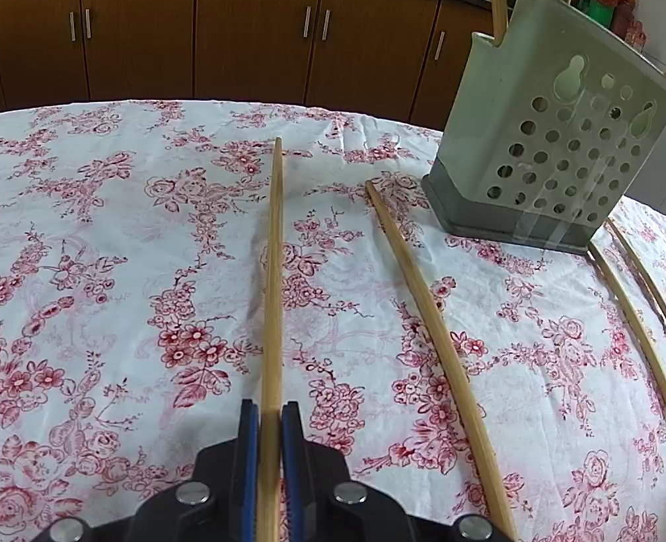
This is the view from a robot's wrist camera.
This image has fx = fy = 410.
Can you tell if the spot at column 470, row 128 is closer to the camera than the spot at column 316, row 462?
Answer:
no
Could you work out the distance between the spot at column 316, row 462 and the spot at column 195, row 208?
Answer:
roughly 14.7 cm
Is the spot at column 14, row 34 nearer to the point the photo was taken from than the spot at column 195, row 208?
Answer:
no
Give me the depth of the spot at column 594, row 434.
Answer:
I'd estimate 14.8 cm.
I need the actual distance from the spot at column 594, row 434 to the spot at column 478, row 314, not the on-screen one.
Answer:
Roughly 8.3 cm in a straight line.
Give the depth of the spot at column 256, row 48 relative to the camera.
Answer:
The spot at column 256, row 48 sits about 114.9 cm away.
